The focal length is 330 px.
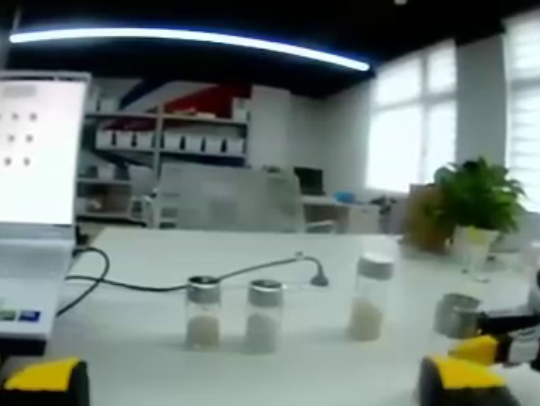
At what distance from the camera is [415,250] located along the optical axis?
1.176m

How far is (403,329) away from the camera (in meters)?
0.490

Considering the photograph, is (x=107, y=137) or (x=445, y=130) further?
(x=107, y=137)

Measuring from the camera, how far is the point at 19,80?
35.7 centimetres

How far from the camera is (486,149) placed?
2.505 meters

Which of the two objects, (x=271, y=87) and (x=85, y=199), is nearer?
(x=85, y=199)

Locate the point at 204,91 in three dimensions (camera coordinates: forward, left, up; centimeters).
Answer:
(511.2, 106.6, 184.1)

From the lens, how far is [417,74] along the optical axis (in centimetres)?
342.3

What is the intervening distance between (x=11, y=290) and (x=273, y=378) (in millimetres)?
297

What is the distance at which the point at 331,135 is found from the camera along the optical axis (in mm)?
5399

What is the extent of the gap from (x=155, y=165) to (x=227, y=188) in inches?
140.74

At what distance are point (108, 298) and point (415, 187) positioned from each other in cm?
118.3

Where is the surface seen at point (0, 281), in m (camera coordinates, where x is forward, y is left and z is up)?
(0.226, 0.255, -0.071)

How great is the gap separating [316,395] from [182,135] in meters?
4.984

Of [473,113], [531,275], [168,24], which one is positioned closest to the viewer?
[531,275]

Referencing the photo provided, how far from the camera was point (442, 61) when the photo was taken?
3.003 metres

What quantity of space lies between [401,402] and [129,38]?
534.2cm

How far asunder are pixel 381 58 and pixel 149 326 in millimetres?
4559

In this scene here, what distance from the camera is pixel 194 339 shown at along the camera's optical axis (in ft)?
1.294

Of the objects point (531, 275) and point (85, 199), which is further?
point (85, 199)

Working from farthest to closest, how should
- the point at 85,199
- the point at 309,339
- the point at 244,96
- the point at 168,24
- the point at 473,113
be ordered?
the point at 244,96, the point at 85,199, the point at 168,24, the point at 473,113, the point at 309,339

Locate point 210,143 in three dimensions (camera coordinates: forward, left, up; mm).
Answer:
(5046, 930, 942)

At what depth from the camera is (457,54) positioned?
2746 mm
